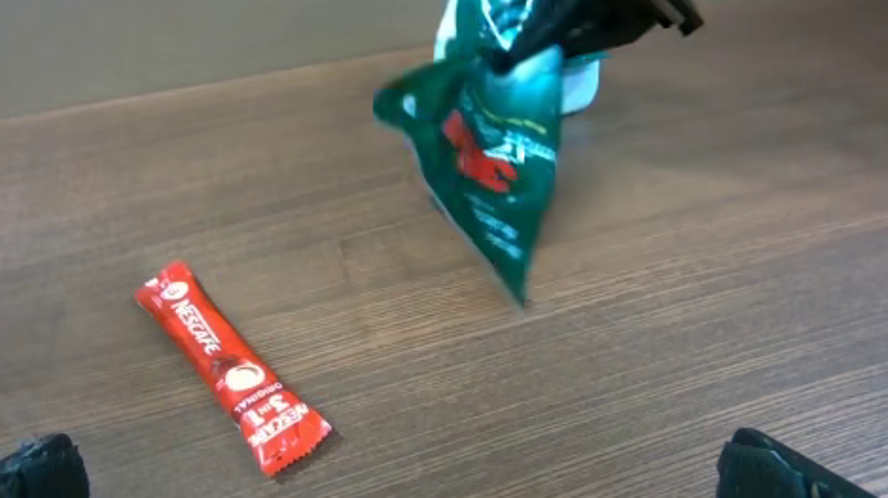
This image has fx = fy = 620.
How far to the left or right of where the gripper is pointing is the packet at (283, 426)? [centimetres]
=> Close to 5.3 centimetres left.
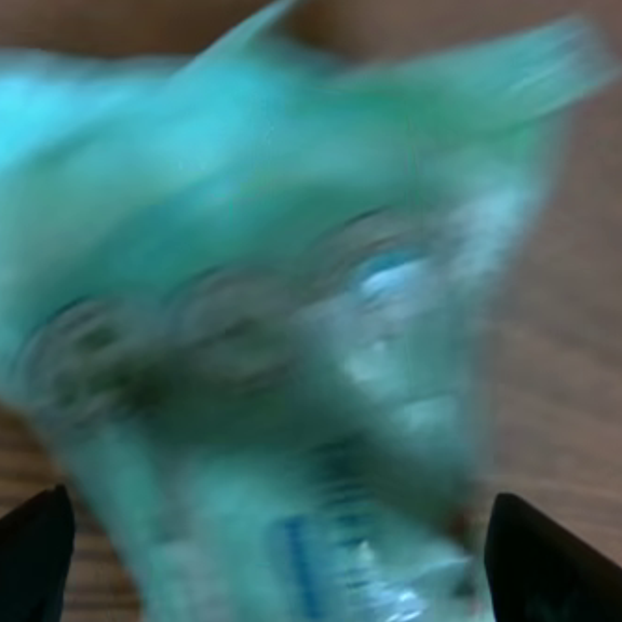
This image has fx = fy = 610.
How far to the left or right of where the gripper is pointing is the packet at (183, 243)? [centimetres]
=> Close to 1.4 centimetres left.
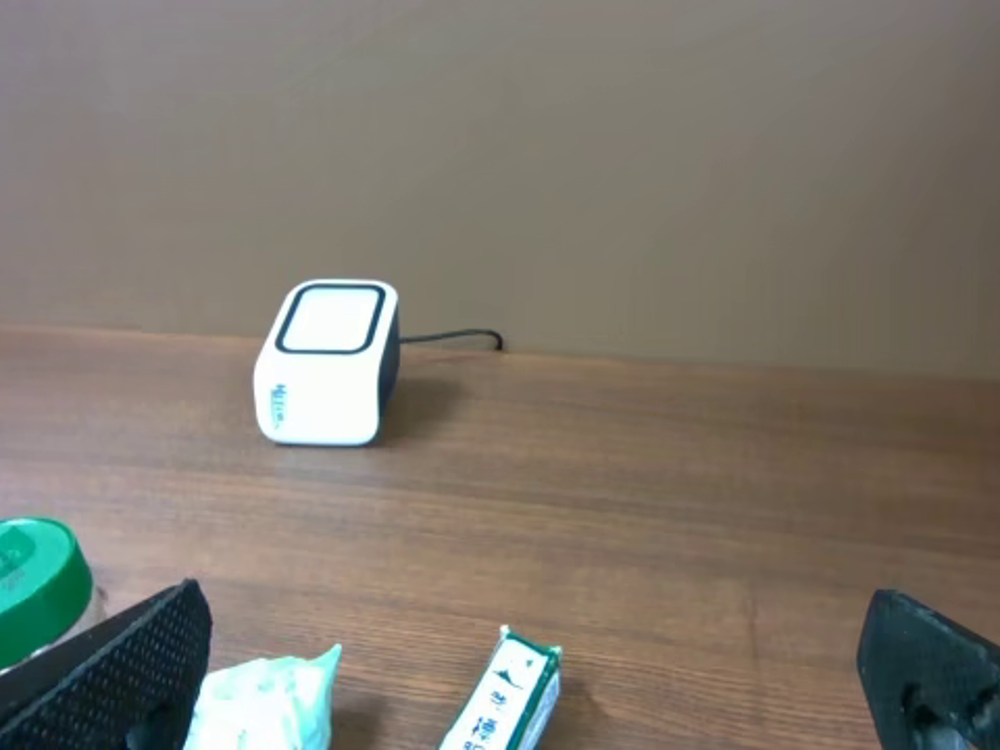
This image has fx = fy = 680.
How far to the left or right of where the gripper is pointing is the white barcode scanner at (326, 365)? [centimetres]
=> Close to 15.1 centimetres left.
